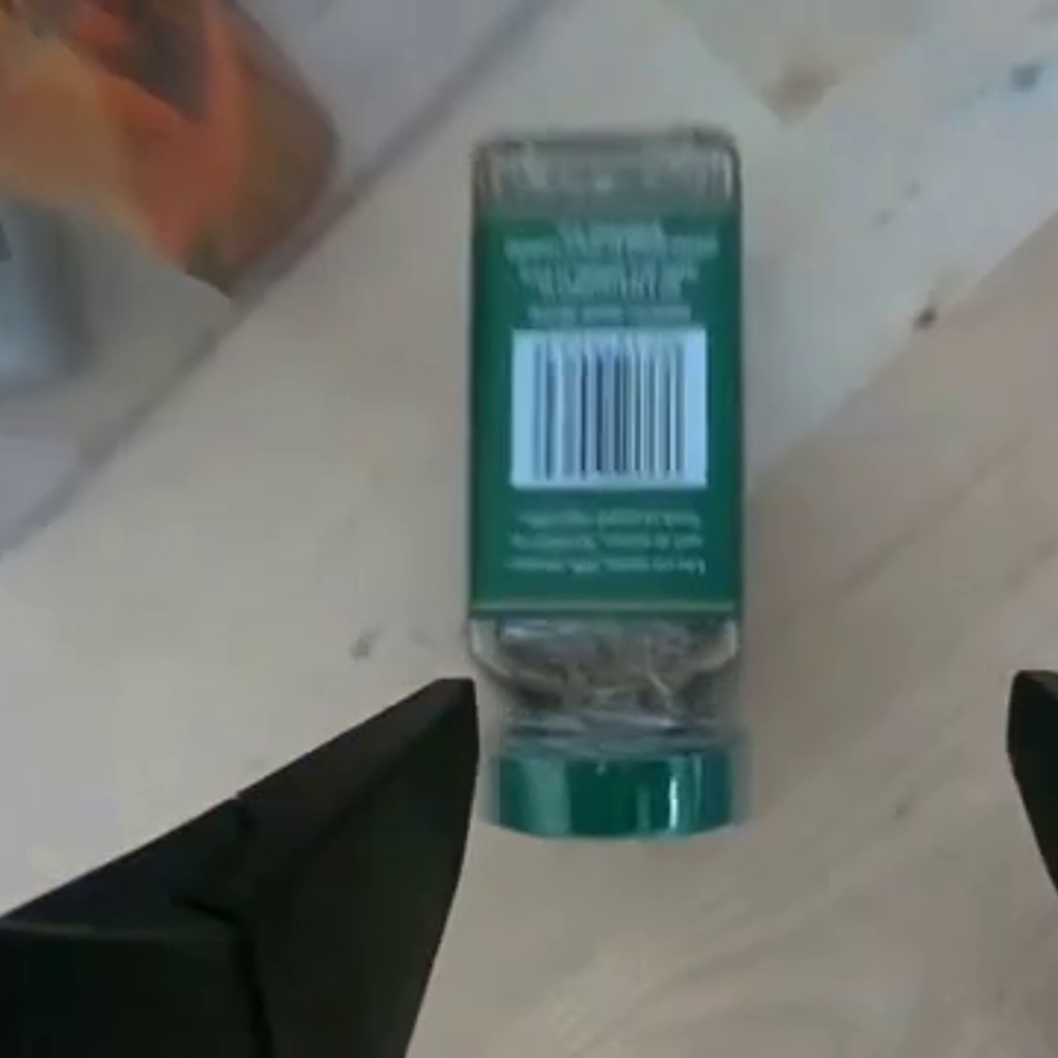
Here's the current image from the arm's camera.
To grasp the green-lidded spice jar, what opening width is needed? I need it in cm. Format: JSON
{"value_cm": 3.8}
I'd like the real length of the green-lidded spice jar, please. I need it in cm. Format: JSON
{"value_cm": 9.9}
